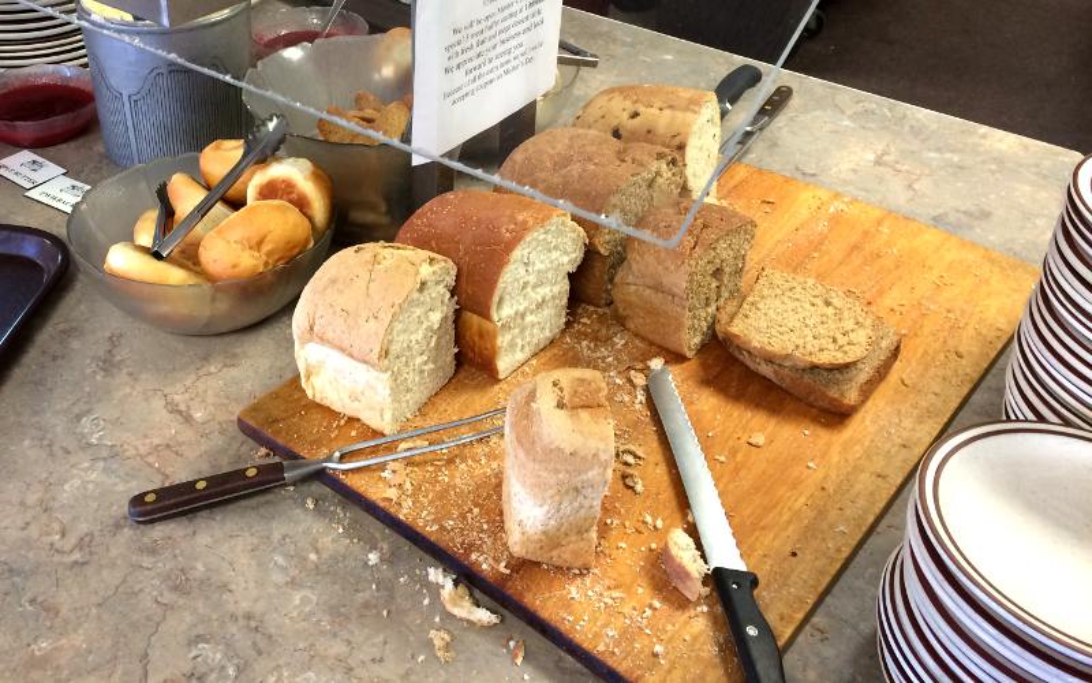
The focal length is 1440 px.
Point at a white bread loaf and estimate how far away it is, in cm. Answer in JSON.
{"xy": [557, 466], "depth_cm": 102.7}
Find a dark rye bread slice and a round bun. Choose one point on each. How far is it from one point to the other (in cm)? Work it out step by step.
Dark rye bread slice: at (827, 379), depth ≈ 120.3 cm
Round bun: at (254, 241), depth ≈ 119.1 cm
Offset in the image plane ≈ 49.1 cm
Depth offset = 120.3 − 119.1 = 1.2 cm
Straight-line distance = √(offset in the image plane² + depth offset²) = √(49.1² + 1.2²) = 49.1 cm
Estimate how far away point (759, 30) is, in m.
1.00
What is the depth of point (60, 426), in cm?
117.4
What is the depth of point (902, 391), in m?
1.24
